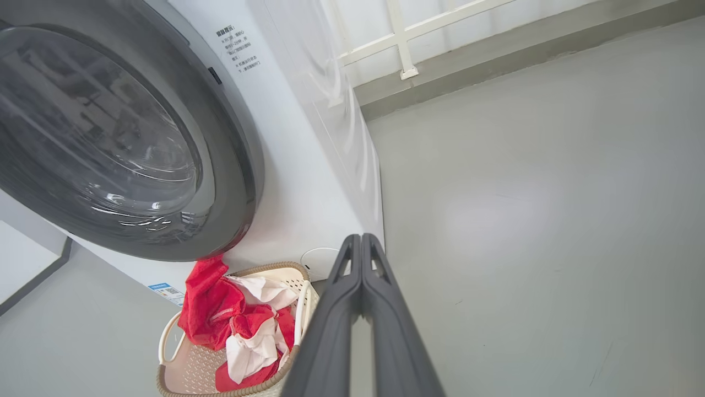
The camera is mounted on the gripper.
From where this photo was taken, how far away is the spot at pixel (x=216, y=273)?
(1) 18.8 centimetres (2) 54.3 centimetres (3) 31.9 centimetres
2
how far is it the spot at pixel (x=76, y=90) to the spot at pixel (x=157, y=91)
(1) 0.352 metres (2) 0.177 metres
2
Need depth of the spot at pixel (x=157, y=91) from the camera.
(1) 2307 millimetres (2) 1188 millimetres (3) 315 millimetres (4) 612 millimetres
3
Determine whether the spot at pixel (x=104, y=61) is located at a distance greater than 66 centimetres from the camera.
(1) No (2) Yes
1
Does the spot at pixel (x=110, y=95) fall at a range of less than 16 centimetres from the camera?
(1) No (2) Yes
1
